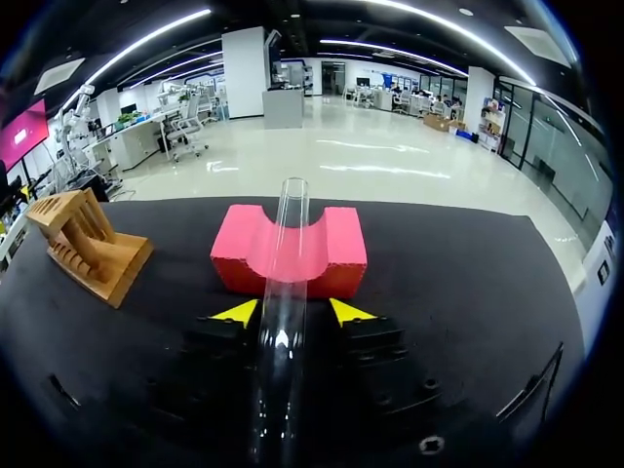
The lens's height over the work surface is 11.1 centimetres.
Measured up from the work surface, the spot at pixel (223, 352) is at 3.1 centimetres.
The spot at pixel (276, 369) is 2.0 centimetres above the work surface.
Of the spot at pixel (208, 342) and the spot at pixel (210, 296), the spot at pixel (210, 296) is lower.
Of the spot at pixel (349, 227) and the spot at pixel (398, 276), the spot at pixel (349, 227) is higher.
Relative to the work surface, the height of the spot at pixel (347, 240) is 3.6 centimetres.
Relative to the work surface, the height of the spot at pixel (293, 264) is 2.9 centimetres.
